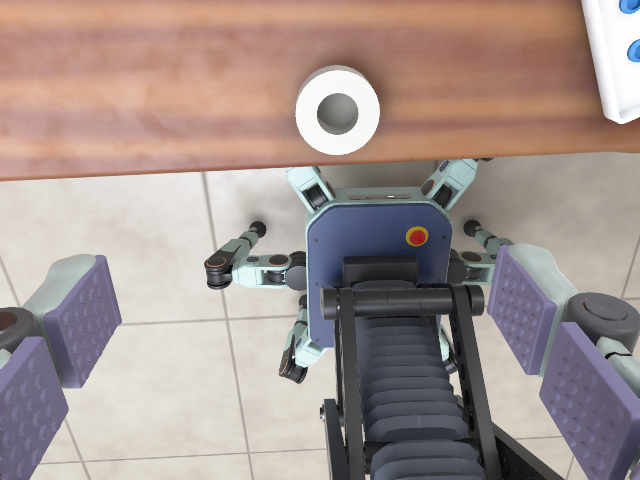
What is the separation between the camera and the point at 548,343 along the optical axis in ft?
0.380

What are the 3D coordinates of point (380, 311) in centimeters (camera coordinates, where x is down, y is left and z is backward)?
(11.5, -9.7, -78.6)

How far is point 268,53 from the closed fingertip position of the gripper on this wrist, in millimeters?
306

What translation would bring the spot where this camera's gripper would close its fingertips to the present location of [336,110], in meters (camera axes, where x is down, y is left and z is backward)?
(-0.123, -0.018, -0.280)

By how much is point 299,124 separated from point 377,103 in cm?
6.5

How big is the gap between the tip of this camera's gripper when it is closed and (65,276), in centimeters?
6.1

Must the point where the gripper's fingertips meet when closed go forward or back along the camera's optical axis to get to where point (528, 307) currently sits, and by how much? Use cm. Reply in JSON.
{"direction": "back", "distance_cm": 2.2}

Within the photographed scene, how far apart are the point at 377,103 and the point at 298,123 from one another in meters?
0.065

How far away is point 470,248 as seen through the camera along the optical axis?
1.391m

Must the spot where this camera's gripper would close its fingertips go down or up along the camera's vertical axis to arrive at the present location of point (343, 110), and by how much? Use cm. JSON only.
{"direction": "up", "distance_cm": 12.3}

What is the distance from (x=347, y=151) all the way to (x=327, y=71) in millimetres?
66

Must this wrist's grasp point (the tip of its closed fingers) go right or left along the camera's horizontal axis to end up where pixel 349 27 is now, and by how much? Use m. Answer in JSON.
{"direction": "right", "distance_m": 0.028}

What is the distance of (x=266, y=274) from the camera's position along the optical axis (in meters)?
1.156

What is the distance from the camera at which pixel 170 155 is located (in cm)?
43.4

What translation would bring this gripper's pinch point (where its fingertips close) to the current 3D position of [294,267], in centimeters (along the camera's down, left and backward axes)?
(4.9, 5.2, -94.8)

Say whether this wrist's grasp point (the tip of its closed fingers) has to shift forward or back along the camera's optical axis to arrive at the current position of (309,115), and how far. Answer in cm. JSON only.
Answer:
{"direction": "forward", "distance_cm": 25.5}

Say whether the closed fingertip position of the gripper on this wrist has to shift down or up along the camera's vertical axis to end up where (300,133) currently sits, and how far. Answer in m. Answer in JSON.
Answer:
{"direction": "up", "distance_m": 0.099}

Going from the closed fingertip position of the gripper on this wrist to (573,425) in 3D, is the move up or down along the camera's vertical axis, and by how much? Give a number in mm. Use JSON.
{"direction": "down", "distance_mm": 26}

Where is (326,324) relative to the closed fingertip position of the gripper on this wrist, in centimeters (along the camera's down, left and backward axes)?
(18.4, -1.9, -99.7)

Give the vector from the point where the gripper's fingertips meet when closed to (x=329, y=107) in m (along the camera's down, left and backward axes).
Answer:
(-0.125, -0.012, -0.279)
